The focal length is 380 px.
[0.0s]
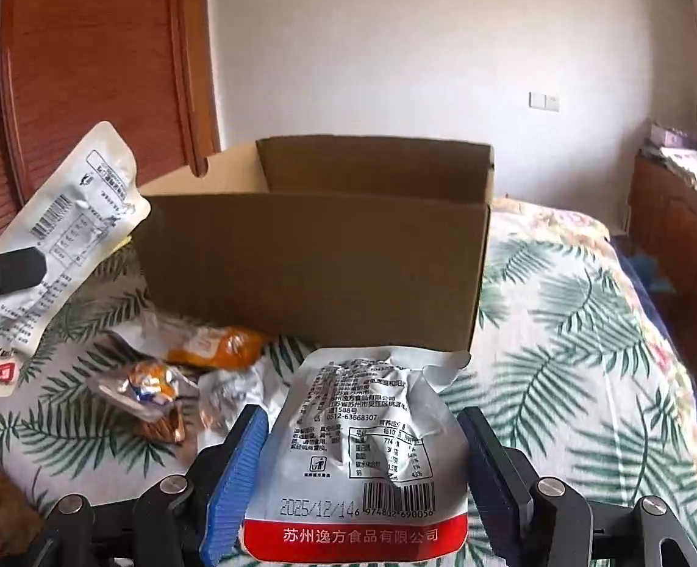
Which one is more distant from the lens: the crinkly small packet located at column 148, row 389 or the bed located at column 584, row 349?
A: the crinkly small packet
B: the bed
B
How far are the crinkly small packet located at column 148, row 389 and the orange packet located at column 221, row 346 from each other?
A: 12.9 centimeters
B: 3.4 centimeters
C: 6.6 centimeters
C
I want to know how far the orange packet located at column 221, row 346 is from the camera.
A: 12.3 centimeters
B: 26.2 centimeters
B
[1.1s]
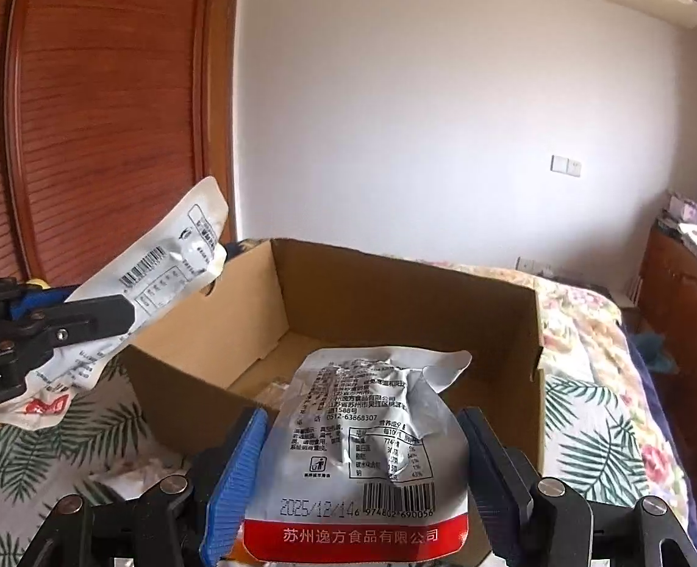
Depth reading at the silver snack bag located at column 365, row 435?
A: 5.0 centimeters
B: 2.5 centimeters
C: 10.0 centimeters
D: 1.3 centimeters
C
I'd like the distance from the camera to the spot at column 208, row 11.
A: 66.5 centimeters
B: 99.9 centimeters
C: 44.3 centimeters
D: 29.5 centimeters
B
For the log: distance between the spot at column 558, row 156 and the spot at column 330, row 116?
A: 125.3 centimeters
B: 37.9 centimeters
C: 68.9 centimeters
A
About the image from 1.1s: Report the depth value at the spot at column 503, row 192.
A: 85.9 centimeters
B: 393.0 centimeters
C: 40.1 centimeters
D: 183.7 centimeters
D
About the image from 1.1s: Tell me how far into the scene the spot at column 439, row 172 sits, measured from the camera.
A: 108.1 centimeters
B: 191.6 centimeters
B
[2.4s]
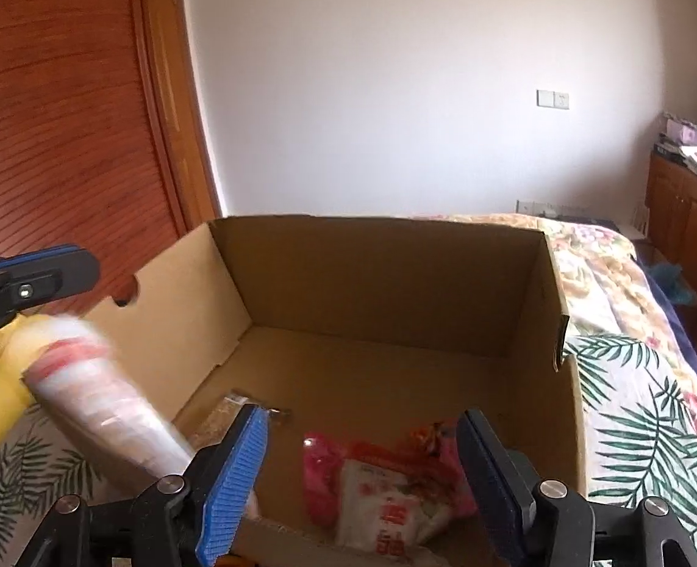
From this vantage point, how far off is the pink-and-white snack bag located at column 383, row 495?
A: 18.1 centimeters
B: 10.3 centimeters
A
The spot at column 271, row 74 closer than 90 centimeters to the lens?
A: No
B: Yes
A
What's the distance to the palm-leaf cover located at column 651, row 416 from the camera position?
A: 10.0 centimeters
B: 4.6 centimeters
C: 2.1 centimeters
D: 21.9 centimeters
D
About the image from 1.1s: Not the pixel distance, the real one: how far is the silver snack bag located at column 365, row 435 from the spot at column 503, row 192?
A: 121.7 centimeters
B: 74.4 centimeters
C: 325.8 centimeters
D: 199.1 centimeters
D
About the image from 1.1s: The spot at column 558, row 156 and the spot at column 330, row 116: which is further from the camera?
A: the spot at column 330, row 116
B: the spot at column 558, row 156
A
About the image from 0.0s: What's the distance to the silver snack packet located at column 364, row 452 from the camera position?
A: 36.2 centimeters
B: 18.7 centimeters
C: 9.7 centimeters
C
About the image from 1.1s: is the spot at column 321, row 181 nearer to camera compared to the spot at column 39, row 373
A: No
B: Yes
A
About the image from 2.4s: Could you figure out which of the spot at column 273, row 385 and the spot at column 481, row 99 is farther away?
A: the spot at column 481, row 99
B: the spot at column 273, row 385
A
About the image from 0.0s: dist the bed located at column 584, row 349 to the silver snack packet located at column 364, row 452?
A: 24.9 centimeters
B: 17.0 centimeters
A
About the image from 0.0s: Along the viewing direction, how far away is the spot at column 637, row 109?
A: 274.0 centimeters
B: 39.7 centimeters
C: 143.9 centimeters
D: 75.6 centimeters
C
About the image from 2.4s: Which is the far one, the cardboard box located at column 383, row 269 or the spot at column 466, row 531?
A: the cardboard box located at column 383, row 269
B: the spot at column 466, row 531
A
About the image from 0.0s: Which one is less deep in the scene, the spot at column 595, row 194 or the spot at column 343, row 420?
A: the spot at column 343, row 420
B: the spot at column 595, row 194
A
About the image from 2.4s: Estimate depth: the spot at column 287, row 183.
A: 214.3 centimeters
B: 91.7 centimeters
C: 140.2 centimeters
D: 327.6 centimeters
A
